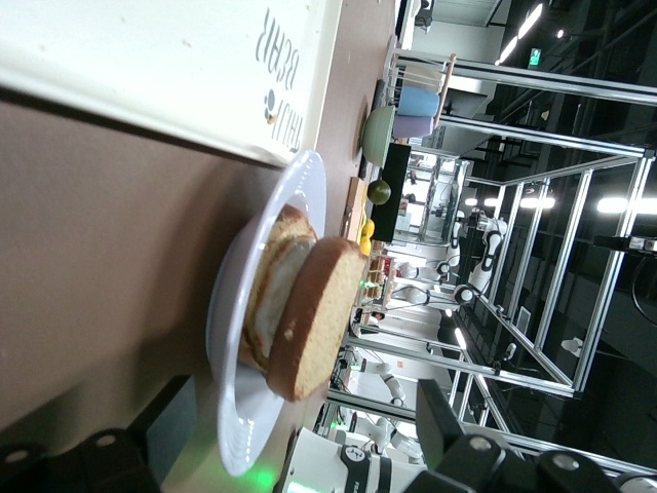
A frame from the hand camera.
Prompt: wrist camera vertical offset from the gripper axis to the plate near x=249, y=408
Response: Down: 0.057 meters.

